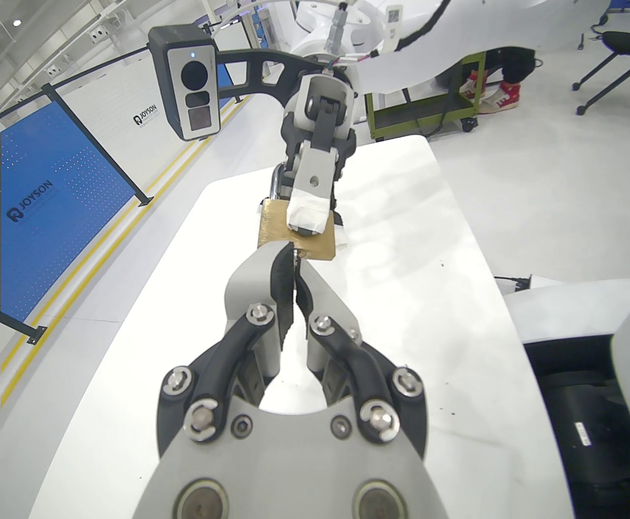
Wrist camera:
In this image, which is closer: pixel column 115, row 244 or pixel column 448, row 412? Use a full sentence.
Between pixel column 115, row 244 and pixel column 448, row 412, the one closer to the camera is pixel column 448, row 412.
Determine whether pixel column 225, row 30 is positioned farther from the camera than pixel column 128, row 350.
yes
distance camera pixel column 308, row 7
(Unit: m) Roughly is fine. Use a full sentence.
The z-distance from the camera to pixel column 308, row 7 is 0.2 m.
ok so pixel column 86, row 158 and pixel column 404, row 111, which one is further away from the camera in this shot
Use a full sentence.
Out of pixel column 86, row 158 and pixel column 404, row 111, the one further from the camera is pixel column 86, row 158.
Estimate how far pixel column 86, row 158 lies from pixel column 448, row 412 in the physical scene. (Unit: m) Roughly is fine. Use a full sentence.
The distance of pixel column 448, row 412 from pixel column 86, row 158 is about 2.6 m.
